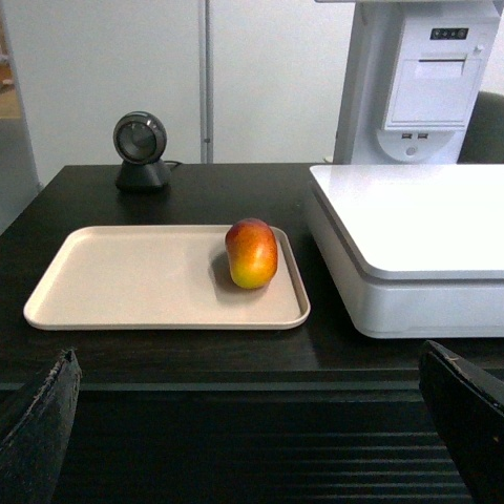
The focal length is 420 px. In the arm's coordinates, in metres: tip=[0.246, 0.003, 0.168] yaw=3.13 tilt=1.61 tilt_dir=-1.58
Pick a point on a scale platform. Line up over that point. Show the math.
Scale platform: pixel (424, 288)
Spot straight below the gripper: below the picture
Error right in the picture ≈ 0.179 m
Error up in the picture ≈ 0.230 m
Picture right, in the arm's axes = (cos(yaw), sin(yaw)) = (cos(3.13), sin(3.13)) = (-1.000, 0.012)
Picture up, in the arm's axes = (-sin(yaw), cos(yaw)) = (-0.012, -1.000)
Move = error right · picture right + error up · picture up = 0.179 · (-1.000, 0.012) + 0.230 · (-0.012, -1.000) = (-0.182, -0.228) m
New position = tip + move = (0.246, 0.003) + (-0.182, -0.228) = (0.064, -0.225) m
Length of the move = √((-0.182)² + (-0.228)²) = 0.292 m
Lined up before moving (within 0.02 m)? 0.292 ≥ 0.02, so no
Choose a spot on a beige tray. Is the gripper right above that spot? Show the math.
Beige tray: pixel (119, 277)
Spot straight below the gripper: below the picture
Error right in the picture ≈ -0.114 m
Error up in the picture ≈ 0.360 m
Picture right, in the arm's axes = (cos(yaw), sin(yaw)) = (cos(3.13), sin(3.13)) = (-1.000, 0.012)
Picture up, in the arm's axes = (-sin(yaw), cos(yaw)) = (-0.012, -1.000)
Move = error right · picture right + error up · picture up = -0.114 · (-1.000, 0.012) + 0.360 · (-0.012, -1.000) = (0.110, -0.361) m
New position = tip + move = (0.246, 0.003) + (0.110, -0.361) = (0.356, -0.358) m
Length of the move = √(0.110² + (-0.361)²) = 0.377 m
Lined up (within 0.02 m)? 0.377 ≥ 0.02, so no
